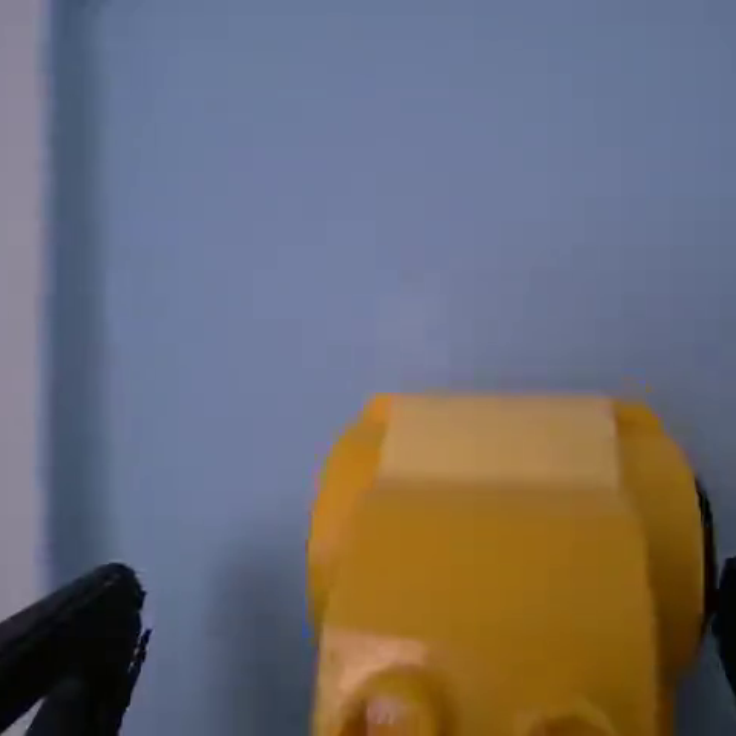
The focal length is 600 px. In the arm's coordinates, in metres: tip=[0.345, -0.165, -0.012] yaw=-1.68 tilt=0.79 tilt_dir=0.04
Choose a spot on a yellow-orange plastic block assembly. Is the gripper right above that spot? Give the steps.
Yellow-orange plastic block assembly: at (552, 624)
Going straight down, the gripper lands at: (431, 595)
Error right in the image ≈ 0.017 m
Error up in the image ≈ -0.002 m
Image right, in the arm's axes = (cos(yaw), sin(yaw)) = (cos(-1.68), sin(-1.68)) = (-0.109, -0.994)
Image up, in the arm's axes = (-sin(yaw), cos(yaw)) = (0.994, -0.109)
Move = error right · image right + error up · image up = 0.017 · (-0.109, -0.994) + (-0.002) · (0.994, -0.109) = (-0.004, -0.017) m
Target = tip + move = (0.345, -0.165) + (-0.004, -0.017) = (0.341, -0.182) m
Distance to move = √((-0.004)² + (-0.017)²) = 0.017 m
Lined up (within 0.02 m)? 0.017 < 0.02, so yes
